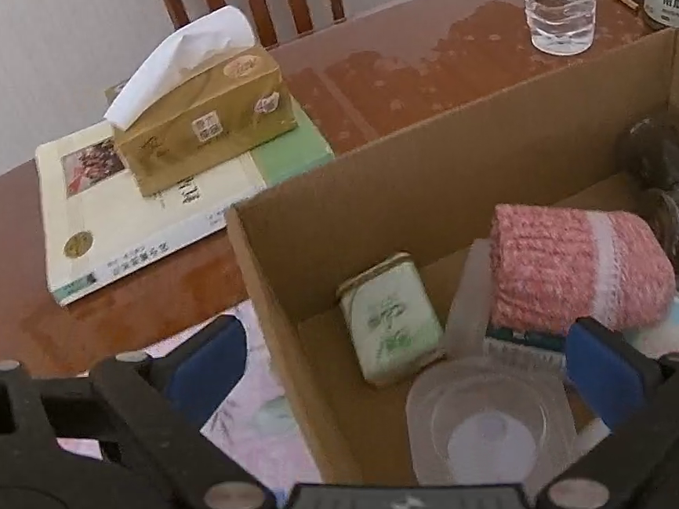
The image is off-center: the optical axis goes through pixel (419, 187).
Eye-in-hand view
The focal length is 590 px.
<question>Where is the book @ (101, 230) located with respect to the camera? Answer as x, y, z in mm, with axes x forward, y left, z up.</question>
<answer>390, 225, -32</answer>
